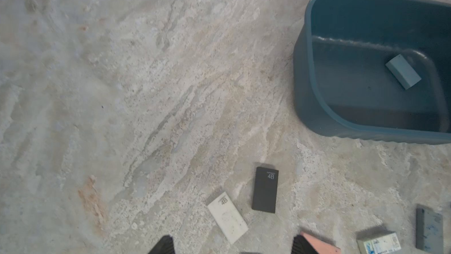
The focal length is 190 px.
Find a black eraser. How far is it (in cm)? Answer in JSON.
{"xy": [265, 187], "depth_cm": 21.2}
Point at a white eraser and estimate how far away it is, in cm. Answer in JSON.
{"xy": [223, 211], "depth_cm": 20.2}
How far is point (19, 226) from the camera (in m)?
0.19
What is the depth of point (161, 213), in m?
0.20
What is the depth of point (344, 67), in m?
0.27
